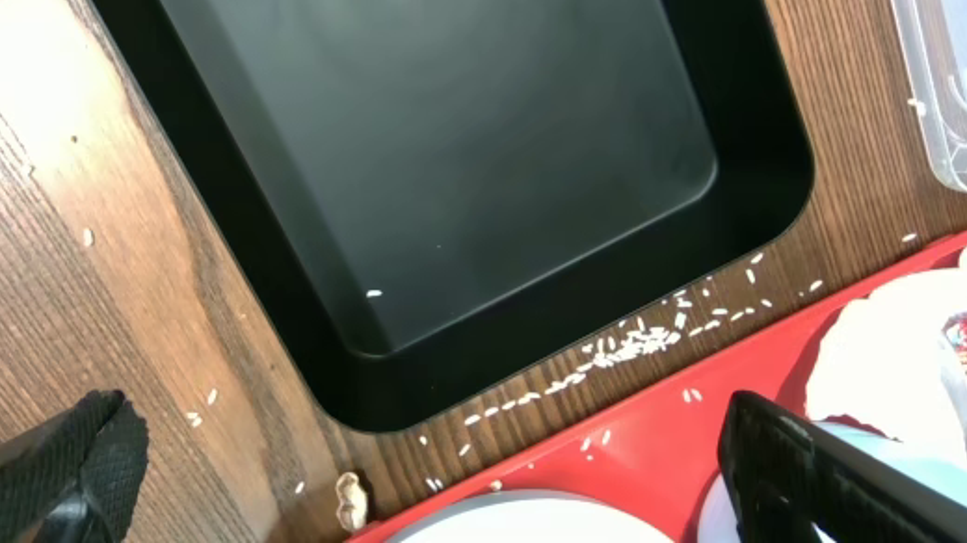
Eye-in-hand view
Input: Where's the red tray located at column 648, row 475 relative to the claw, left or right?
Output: right
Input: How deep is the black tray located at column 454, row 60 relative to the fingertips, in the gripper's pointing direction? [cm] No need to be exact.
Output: approx. 15 centimetres
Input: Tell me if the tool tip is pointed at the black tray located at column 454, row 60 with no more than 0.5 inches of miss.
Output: no
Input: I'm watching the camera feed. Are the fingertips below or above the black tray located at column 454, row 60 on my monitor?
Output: below
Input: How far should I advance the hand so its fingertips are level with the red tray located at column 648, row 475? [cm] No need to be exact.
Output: approx. 11 centimetres
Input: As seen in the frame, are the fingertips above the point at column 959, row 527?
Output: yes
